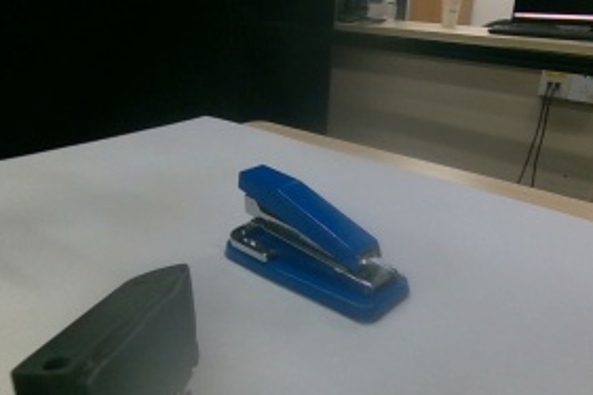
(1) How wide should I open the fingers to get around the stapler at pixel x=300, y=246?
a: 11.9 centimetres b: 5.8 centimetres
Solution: b
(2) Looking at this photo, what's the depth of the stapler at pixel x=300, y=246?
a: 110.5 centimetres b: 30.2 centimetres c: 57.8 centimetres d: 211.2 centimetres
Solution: b
